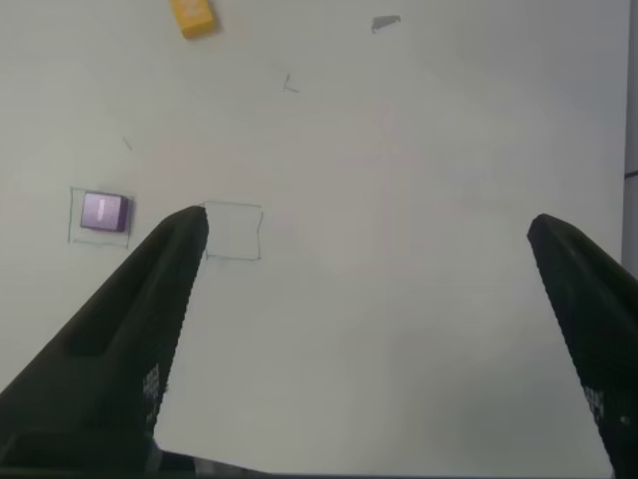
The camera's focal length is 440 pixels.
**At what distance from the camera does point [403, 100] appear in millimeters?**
393 mm

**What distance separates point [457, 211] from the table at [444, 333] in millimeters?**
110 mm

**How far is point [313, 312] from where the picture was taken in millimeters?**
379 mm

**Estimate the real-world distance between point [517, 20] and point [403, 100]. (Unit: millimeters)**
136 mm

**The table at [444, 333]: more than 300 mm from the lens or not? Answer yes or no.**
yes

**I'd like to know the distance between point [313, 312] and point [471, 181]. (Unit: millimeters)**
184 mm

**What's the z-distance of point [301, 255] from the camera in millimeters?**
381 mm

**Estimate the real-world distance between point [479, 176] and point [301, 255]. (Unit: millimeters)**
177 mm

